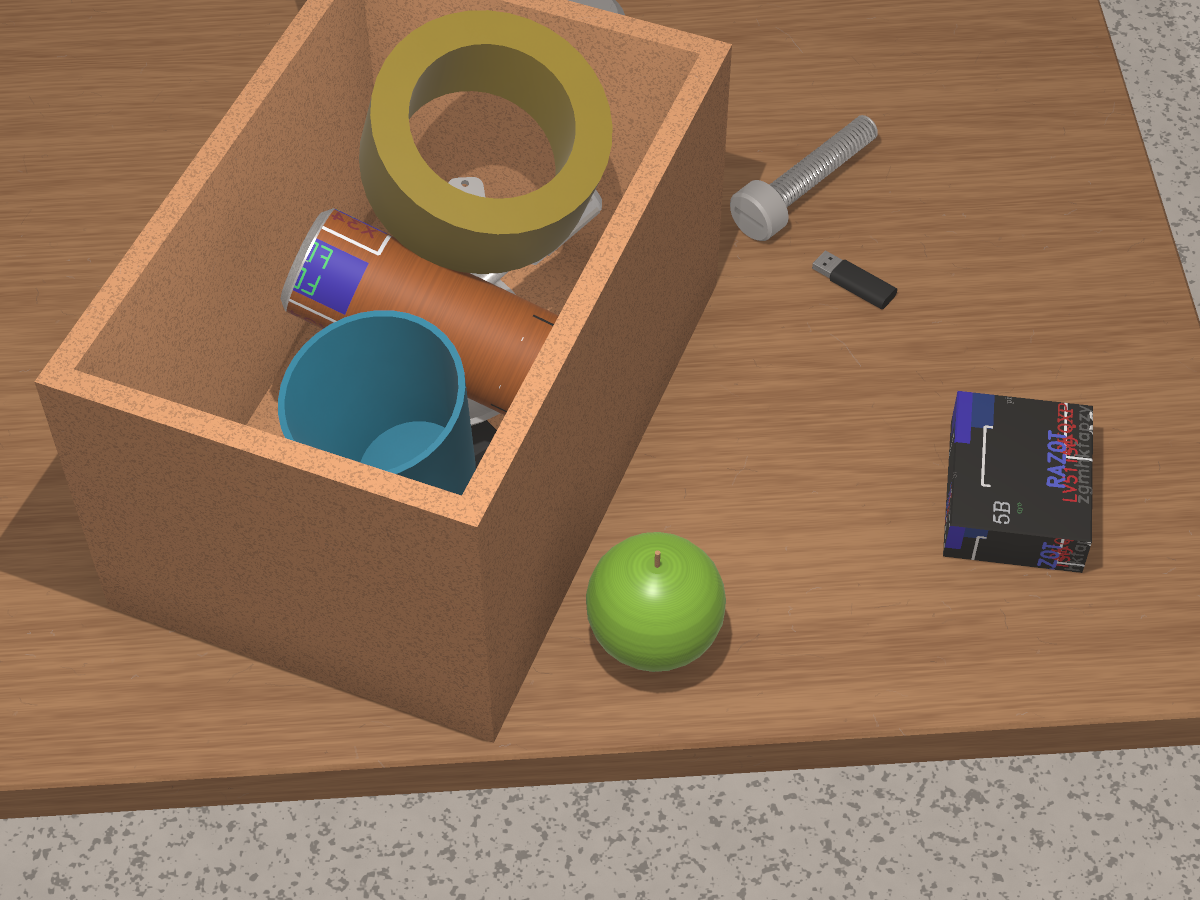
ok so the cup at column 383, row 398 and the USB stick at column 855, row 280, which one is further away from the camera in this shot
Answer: USB stick
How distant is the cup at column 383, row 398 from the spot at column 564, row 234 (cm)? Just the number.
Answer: 11.3
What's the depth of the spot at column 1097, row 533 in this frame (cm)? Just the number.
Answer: 105.9
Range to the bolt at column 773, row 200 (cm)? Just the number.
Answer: 115.7
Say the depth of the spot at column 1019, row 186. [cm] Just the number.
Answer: 120.2
